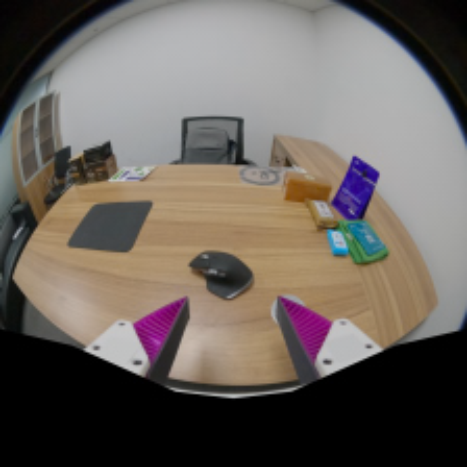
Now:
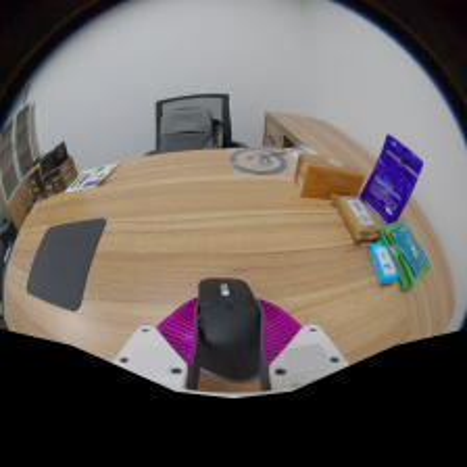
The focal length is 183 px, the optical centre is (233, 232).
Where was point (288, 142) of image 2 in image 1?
[287, 163]
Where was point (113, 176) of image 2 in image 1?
[153, 175]
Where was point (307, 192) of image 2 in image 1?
[288, 197]
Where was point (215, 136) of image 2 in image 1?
[230, 154]
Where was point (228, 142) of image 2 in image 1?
[240, 160]
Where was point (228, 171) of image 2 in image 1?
[237, 181]
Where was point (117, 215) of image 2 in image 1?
[161, 200]
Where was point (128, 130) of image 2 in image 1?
[152, 138]
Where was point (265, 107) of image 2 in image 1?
[274, 130]
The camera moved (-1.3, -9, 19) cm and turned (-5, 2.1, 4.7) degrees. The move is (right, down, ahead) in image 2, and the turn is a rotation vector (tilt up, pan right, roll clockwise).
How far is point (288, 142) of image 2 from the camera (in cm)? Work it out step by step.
In image 1: (287, 163)
Lens distortion: too large to triangulate
Depth by eye ≈ 82.7 cm
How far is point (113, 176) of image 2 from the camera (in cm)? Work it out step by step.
In image 1: (153, 175)
Lens distortion: too large to triangulate
Depth by eye ≈ 43.6 cm
